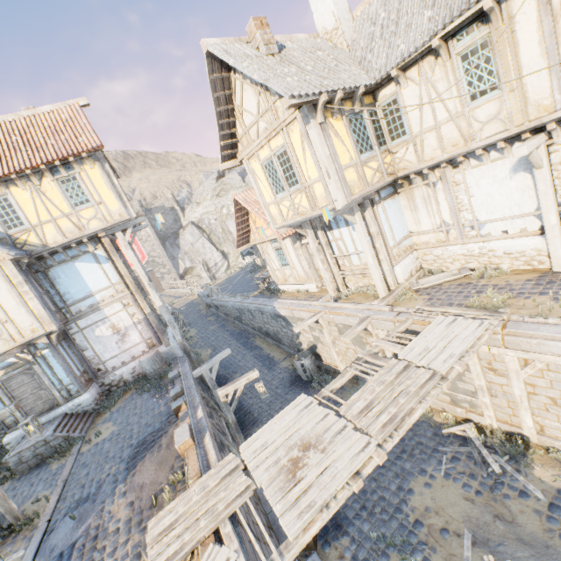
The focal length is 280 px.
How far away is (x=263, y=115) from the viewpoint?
9148mm

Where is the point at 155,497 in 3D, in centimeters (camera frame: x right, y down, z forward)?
(-275, 478, 618)

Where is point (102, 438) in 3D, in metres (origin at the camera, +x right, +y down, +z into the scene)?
(-6.23, 5.55, 9.84)

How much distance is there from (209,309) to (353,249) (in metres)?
17.1

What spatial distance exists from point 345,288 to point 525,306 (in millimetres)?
6485

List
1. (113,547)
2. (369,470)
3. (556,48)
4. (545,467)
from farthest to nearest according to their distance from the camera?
(545,467) > (556,48) > (113,547) > (369,470)

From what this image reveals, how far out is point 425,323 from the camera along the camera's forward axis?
8.14 m

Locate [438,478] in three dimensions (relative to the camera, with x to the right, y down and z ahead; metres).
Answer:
(4.18, 5.22, 7.41)

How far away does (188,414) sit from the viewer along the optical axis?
8.77 meters

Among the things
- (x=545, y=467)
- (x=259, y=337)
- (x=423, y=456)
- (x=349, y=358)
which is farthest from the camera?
(x=259, y=337)

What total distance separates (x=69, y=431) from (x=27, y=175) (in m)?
10.1

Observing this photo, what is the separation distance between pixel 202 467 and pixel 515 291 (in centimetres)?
942

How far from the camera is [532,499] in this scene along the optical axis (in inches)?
246

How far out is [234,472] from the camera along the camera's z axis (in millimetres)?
5758

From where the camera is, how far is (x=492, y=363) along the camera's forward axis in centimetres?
718

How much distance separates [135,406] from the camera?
1115 cm

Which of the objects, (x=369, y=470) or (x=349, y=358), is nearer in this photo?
(x=369, y=470)

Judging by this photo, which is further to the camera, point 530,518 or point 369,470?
point 530,518

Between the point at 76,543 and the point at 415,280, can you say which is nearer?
the point at 76,543

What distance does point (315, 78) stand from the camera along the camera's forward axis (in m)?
8.06

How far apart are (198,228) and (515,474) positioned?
1951 inches

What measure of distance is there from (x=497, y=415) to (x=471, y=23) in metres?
10.1

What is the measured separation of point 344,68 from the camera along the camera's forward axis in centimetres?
909
